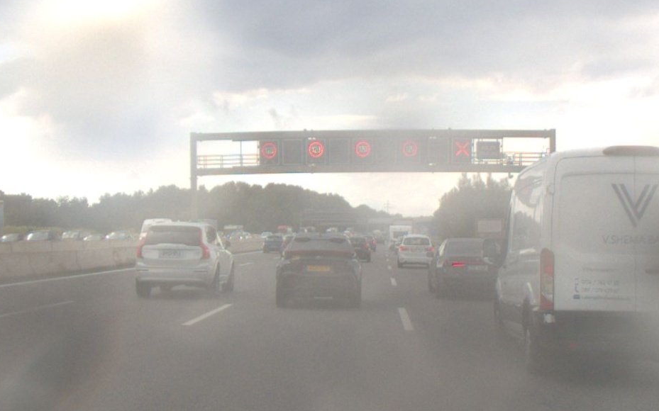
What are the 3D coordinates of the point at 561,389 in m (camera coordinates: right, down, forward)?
(2.38, 1.80, 11.69)

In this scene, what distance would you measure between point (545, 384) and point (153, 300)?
14955 millimetres

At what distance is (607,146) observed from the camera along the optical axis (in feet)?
37.9

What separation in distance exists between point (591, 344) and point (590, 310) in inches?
13.1

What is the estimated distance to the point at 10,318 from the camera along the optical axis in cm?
2077

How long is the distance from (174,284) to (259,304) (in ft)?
6.36

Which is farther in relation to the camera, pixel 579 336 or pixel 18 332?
pixel 18 332

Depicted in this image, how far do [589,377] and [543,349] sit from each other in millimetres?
624

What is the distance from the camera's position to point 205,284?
84.6 feet

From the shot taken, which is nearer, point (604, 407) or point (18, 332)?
point (604, 407)

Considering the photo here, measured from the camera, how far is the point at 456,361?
566 inches

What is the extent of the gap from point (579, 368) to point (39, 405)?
521 centimetres

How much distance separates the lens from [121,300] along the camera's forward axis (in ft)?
83.0

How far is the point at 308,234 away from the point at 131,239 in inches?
191

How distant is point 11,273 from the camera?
36.0m

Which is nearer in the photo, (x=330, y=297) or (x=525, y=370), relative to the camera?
(x=525, y=370)

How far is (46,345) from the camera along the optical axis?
15.6 metres

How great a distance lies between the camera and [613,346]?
11.3 m

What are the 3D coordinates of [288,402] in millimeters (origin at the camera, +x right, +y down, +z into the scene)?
(-377, 1737, 10535)

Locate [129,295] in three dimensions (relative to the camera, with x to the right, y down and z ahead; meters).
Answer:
(-4.42, 1.92, 25.37)

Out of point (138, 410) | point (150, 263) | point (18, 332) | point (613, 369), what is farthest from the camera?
point (150, 263)

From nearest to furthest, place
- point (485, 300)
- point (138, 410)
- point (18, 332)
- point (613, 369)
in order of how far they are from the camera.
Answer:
point (138, 410) → point (613, 369) → point (18, 332) → point (485, 300)

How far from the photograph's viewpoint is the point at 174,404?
10406 mm
